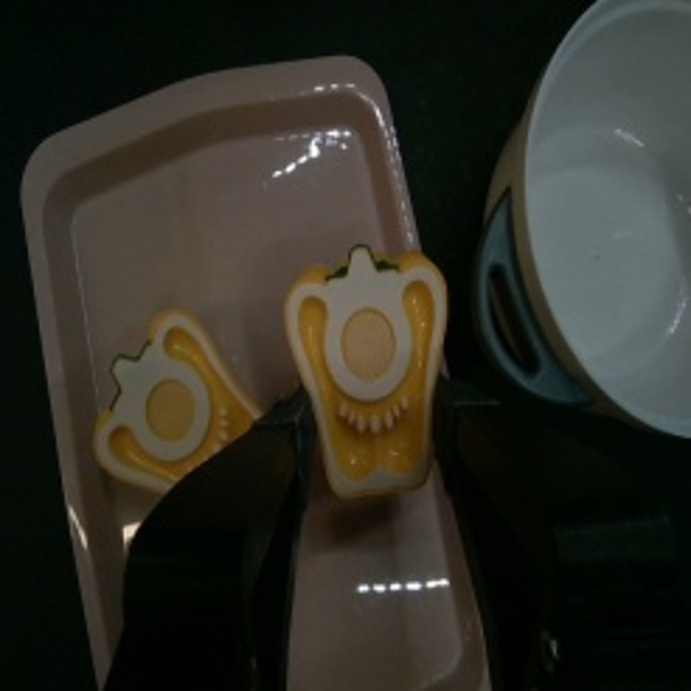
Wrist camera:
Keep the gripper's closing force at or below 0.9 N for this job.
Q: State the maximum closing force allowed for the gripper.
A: The maximum closing force allowed is 0.9 N.
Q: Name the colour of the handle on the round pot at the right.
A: Blue-grey
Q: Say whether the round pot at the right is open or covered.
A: Open, with no lid on
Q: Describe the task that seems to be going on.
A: The gripper is holding a yellow toy pepper half over a pink tray.
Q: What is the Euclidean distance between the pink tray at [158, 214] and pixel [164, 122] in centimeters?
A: approx. 3 centimetres
